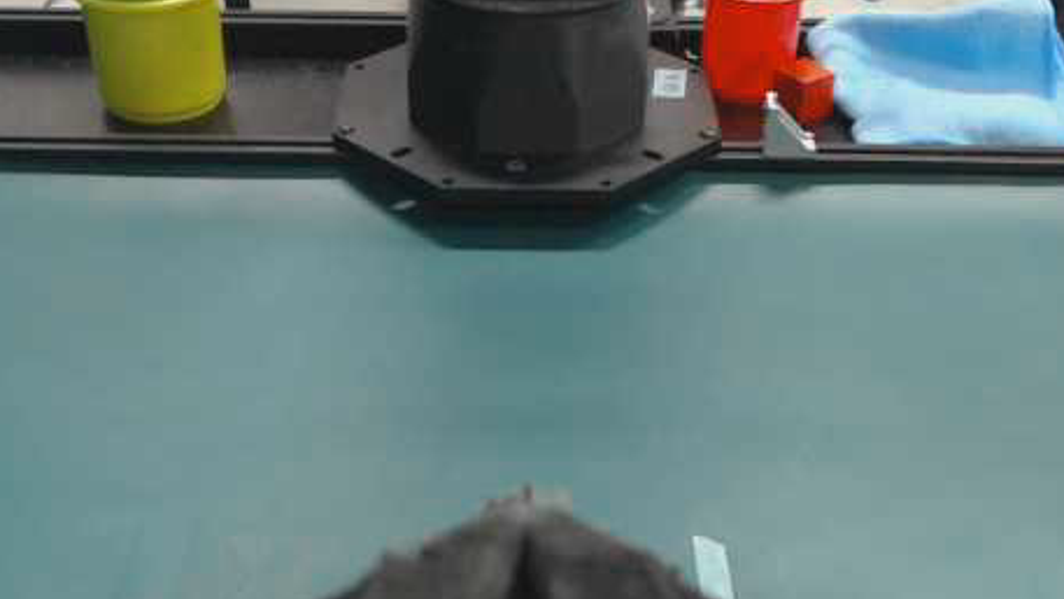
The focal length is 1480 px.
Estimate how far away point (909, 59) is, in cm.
88.8
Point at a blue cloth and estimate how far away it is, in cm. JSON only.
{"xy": [960, 61], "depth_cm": 88.4}
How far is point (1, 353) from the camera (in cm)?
67.7
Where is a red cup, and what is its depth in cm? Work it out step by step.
Location: (750, 26)
Opposite edges: (704, 32), (797, 32)
Size in the image = 797 − 704 = 93 px
Real size ≈ 5.3 cm
Distance = focal length × real size / size in the image = 1480 × 5.3 / 93 = 84.3 cm
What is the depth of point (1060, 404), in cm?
65.3
